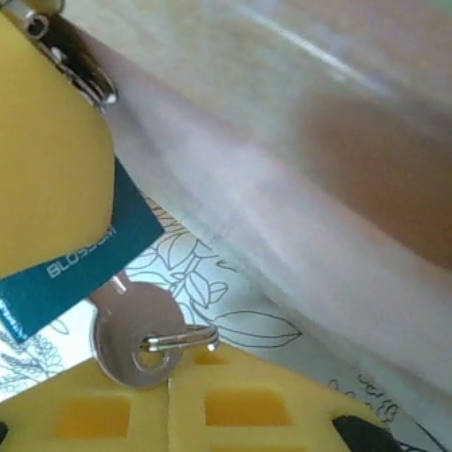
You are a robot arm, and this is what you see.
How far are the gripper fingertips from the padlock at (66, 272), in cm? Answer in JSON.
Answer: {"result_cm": 3.9}
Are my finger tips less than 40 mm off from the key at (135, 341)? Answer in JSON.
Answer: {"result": true}
